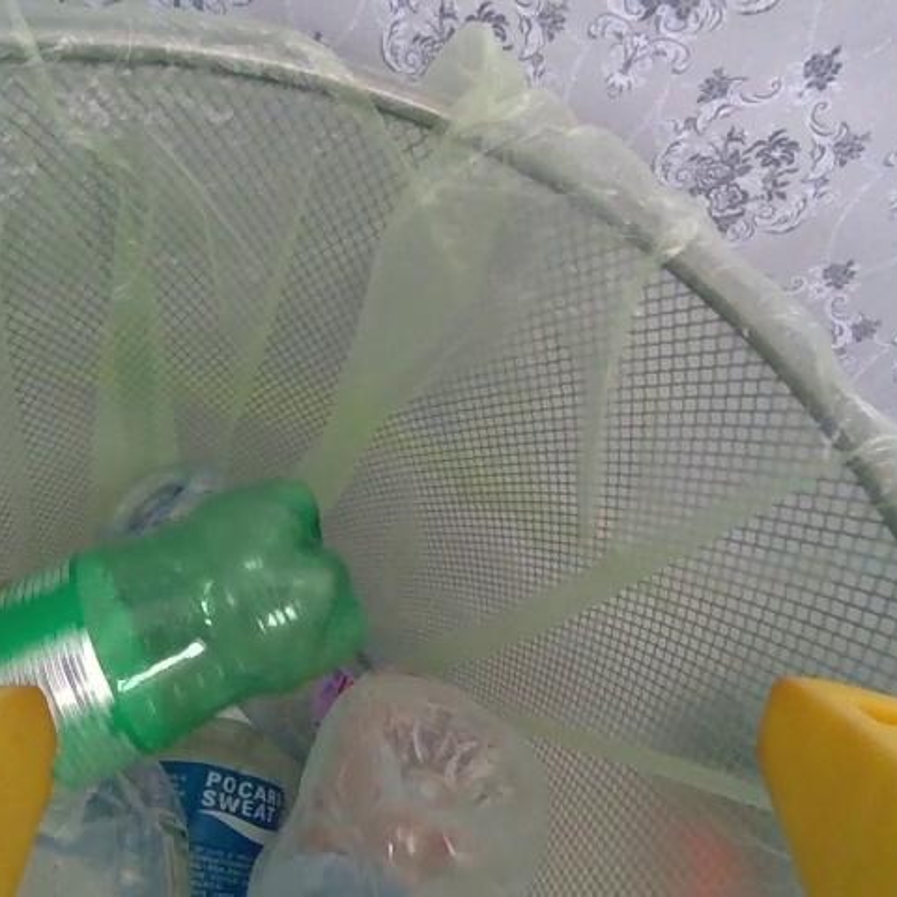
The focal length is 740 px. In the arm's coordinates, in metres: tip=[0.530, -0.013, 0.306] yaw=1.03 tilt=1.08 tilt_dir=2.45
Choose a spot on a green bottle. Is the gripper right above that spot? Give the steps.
Green bottle: at (210, 597)
Where the gripper would land: (248, 875)
Gap right in the image: about -0.027 m
Gap up in the image: about 0.041 m
Image right, in the arm's axes = (cos(yaw), sin(yaw)) = (cos(1.03), sin(1.03)) = (0.515, 0.857)
Image up, in the arm's axes = (-sin(yaw), cos(yaw)) = (-0.857, 0.515)
Move = gap right * image right + gap up * image up = -0.027 * (0.515, 0.857) + 0.041 * (-0.857, 0.515) = (-0.049, -0.002) m
Target = tip + move = (0.530, -0.013) + (-0.049, -0.002) = (0.481, -0.015) m
Length of the move = sqrt((-0.049)^2 + (-0.002)^2) = 0.049 m
Lined up (within 0.02 m)? 0.049 >= 0.02, so no
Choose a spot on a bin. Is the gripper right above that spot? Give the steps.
Bin: at (103, 247)
Where the gripper would land: (248, 875)
Gap right in the image: about -0.066 m
Gap up in the image: about 0.122 m
Image right, in the arm's axes = (cos(yaw), sin(yaw)) = (cos(1.03), sin(1.03)) = (0.515, 0.857)
Image up, in the arm's axes = (-sin(yaw), cos(yaw)) = (-0.857, 0.515)
Move = gap right * image right + gap up * image up = -0.066 * (0.515, 0.857) + 0.122 * (-0.857, 0.515) = (-0.139, 0.006) m
Target = tip + move = (0.530, -0.013) + (-0.139, 0.006) = (0.391, -0.007) m
Length of the move = sqrt((-0.139)^2 + 0.006^2) = 0.139 m
Lined up (within 0.02 m)? 0.139 >= 0.02, so no
